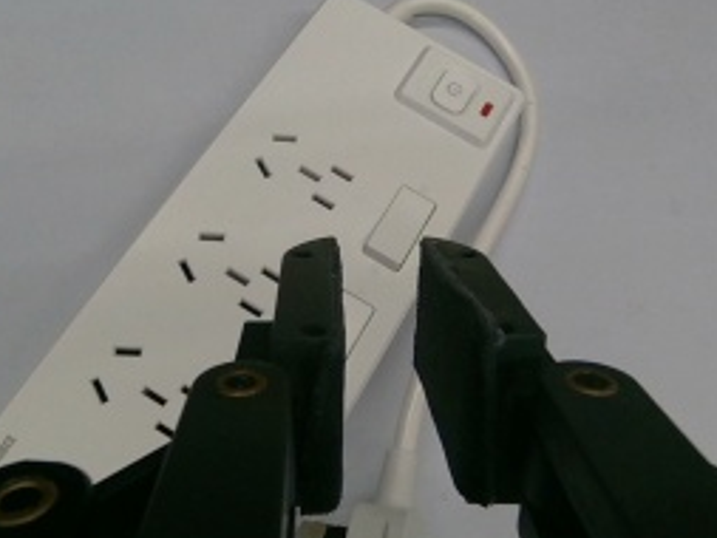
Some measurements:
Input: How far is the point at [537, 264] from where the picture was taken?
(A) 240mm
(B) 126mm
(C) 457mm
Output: (A)
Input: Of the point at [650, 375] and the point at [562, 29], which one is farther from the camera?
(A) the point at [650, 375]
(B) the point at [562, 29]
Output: (B)
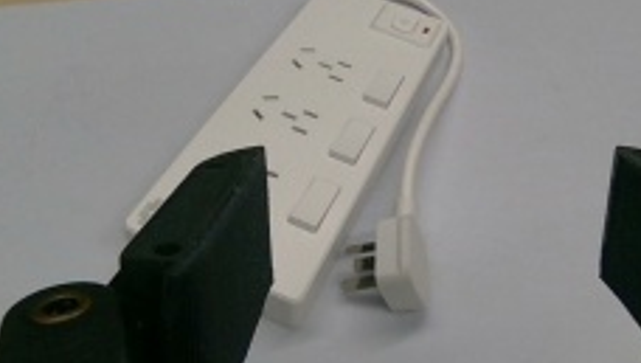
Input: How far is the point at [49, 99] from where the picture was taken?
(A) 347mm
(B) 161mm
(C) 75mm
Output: (A)
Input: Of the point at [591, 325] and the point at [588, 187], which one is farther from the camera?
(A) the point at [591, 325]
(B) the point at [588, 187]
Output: (B)
